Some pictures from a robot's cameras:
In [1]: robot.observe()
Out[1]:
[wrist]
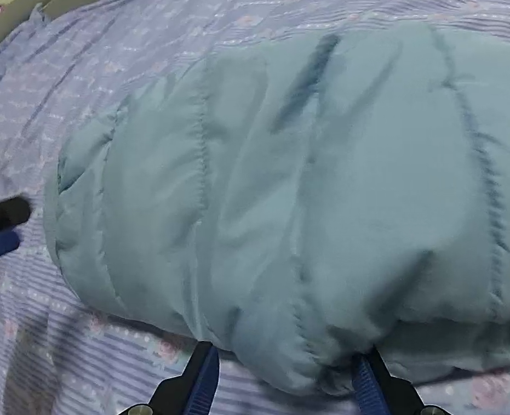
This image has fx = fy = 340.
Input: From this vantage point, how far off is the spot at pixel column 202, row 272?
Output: Approx. 12.4 cm.
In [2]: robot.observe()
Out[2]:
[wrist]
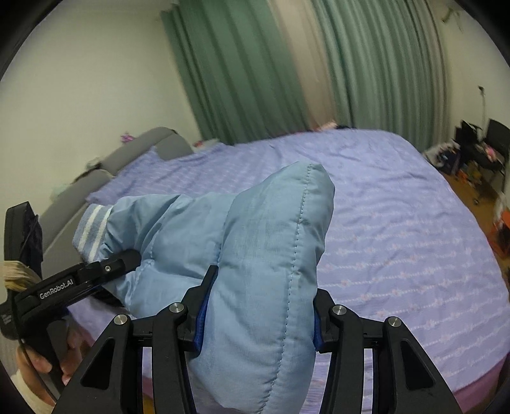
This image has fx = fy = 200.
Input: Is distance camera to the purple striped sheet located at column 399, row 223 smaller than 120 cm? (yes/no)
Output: Yes.
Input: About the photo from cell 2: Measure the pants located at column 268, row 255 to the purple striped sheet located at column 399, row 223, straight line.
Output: Approx. 60.8 cm.
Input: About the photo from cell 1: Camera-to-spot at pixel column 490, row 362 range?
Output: Approx. 9.6 cm.
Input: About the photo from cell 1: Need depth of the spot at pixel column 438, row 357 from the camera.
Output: Approx. 9.8 cm.
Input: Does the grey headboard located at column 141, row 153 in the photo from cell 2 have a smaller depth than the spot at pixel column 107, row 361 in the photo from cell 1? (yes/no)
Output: No.
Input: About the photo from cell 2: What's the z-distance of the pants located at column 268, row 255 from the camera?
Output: Approx. 9.7 cm.
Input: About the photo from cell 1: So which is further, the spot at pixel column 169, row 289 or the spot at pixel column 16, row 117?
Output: The spot at pixel column 16, row 117.
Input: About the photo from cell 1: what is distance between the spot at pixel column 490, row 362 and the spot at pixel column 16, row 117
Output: Approx. 91.0 cm.
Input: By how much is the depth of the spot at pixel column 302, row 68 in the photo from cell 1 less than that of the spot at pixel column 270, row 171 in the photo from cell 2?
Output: 82.1 cm.
